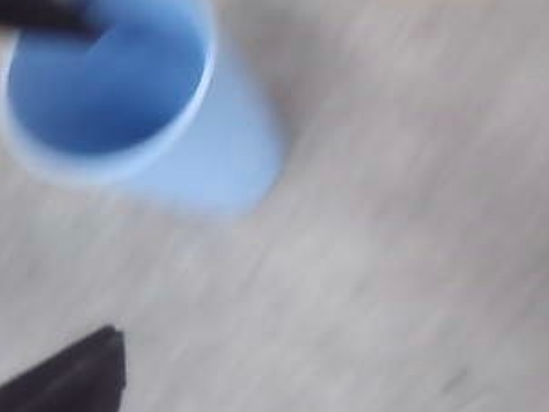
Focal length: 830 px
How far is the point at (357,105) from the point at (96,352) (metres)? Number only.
0.271
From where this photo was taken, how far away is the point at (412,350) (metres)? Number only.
0.335
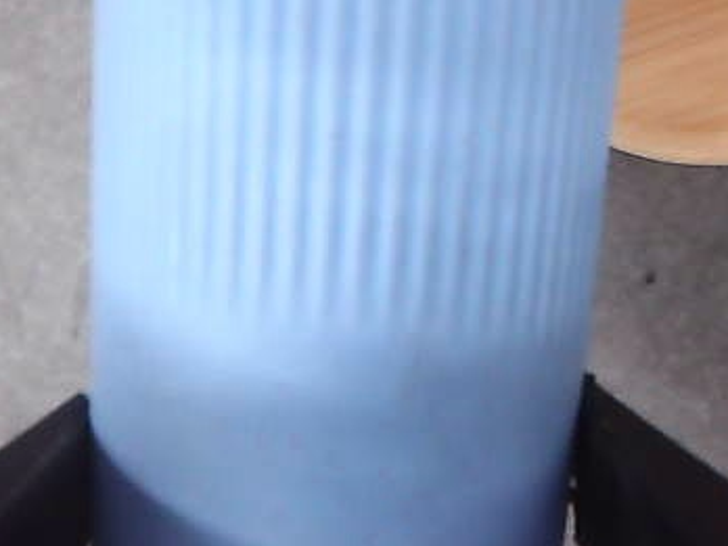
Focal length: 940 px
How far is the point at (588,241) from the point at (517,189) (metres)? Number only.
0.016
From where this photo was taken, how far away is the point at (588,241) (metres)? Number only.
0.113
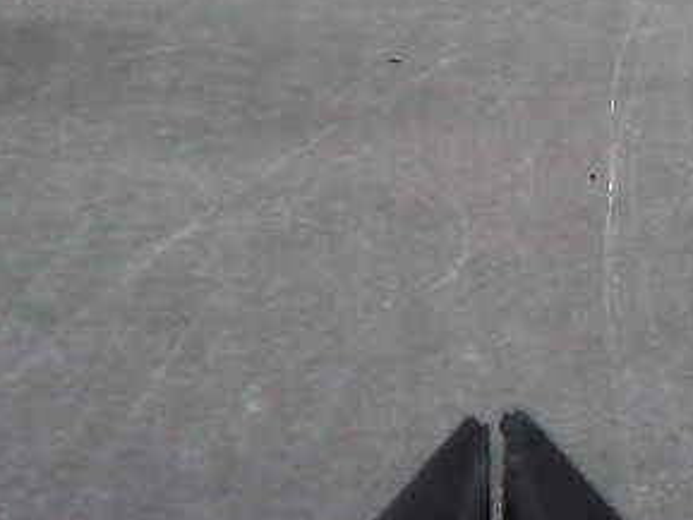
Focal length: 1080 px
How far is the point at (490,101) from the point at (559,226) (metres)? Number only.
0.086
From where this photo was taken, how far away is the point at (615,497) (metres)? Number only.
0.262
